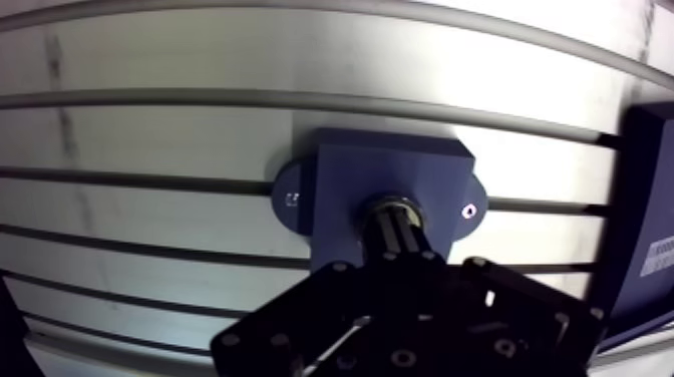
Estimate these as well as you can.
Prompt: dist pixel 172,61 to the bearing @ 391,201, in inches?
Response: 5.0 in

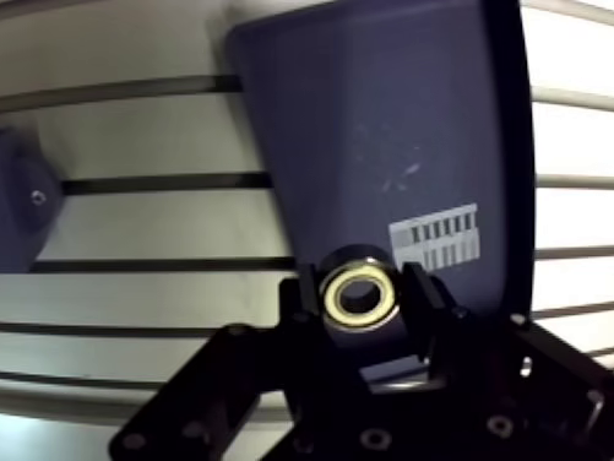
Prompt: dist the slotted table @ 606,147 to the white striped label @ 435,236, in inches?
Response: 4.9 in

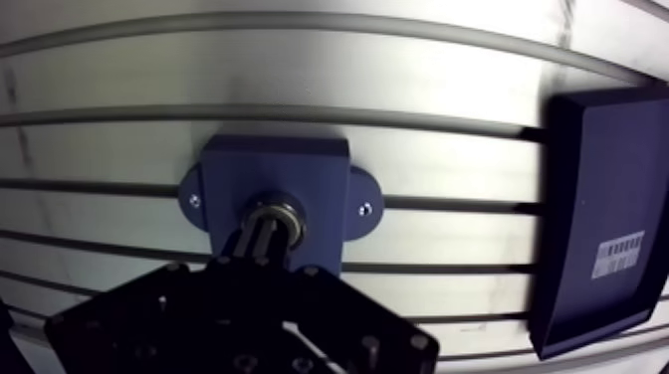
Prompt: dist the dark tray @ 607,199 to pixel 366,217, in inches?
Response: 6.8 in

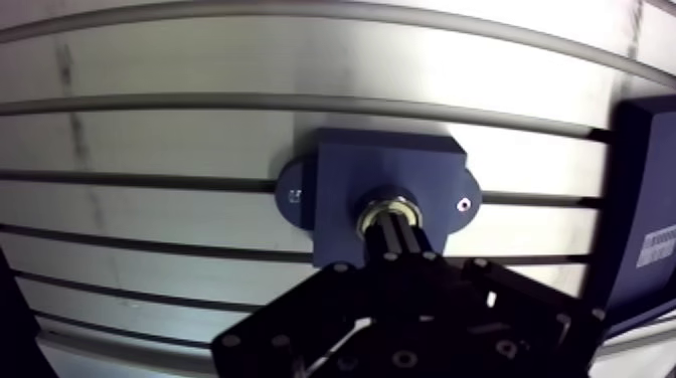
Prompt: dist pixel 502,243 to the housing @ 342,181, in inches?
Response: 5.0 in

